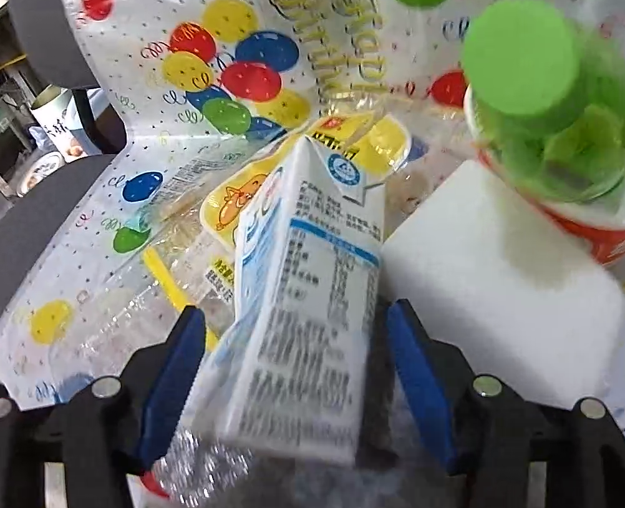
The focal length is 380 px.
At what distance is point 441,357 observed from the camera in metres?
0.089

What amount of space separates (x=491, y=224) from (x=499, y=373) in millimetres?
57

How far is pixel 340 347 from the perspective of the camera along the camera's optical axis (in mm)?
107

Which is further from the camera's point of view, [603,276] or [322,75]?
[322,75]

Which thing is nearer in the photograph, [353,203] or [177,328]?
[177,328]

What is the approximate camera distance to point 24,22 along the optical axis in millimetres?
304

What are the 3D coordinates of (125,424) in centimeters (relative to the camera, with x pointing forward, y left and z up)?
(6.6, 3.7, -3.5)

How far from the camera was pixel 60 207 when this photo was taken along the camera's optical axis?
0.358 metres

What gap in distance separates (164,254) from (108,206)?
0.510ft

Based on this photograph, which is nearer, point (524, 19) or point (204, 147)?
point (524, 19)

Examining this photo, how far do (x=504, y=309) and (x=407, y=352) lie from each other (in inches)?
1.87

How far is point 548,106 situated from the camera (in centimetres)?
6.5

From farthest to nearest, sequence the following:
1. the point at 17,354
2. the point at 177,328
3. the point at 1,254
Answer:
the point at 1,254 > the point at 17,354 > the point at 177,328

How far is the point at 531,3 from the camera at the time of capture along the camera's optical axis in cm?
6.1

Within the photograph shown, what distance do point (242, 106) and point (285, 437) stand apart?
29.8 centimetres

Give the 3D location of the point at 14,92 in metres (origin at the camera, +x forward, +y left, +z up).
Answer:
(1.106, 1.207, 0.629)

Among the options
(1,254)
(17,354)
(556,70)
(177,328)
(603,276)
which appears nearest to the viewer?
(556,70)

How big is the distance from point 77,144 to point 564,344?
4.126 ft

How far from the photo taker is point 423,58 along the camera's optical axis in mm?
246

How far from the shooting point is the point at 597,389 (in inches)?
4.23

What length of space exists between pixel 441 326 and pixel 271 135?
0.258 meters

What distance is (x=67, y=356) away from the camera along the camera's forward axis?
0.233 m

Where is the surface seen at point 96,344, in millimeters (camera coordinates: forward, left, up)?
(233, 149, -66)
